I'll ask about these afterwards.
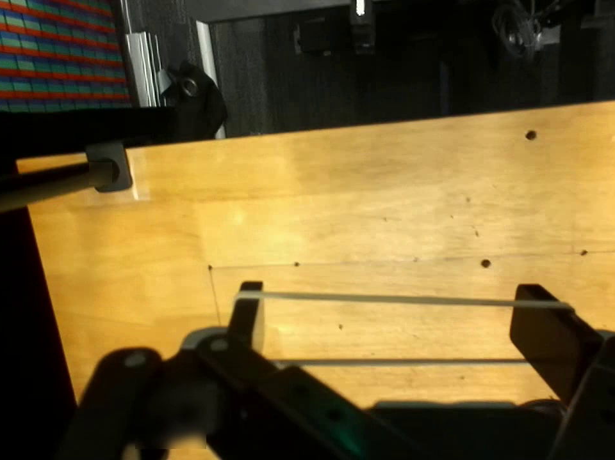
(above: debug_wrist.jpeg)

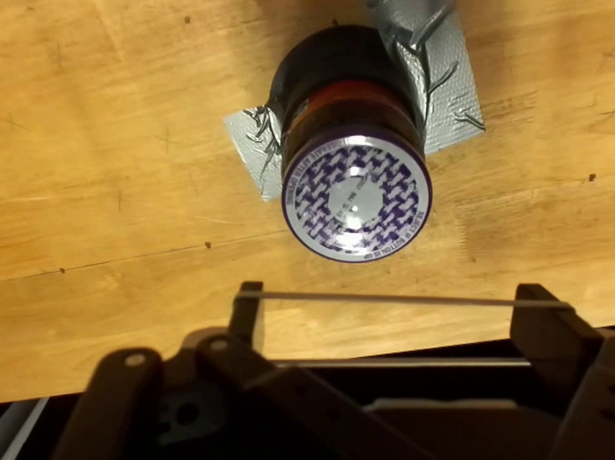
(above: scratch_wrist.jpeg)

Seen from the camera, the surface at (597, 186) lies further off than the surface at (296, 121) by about 0.104m.
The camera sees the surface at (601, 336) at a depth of 0.125m.
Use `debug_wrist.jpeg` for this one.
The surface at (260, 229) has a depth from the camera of 0.516m.
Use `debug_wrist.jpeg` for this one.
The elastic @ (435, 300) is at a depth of 0.499m.
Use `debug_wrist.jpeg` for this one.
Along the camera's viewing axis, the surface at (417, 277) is 0.502m out.
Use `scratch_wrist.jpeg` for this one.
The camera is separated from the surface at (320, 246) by 0.221m.
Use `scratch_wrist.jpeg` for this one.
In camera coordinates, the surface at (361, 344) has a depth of 0.435m.
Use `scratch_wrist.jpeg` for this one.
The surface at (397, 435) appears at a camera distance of 0.076m.
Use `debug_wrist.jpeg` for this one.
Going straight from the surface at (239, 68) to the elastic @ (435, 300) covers 1.112m.
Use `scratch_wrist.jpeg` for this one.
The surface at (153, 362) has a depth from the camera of 0.106m.
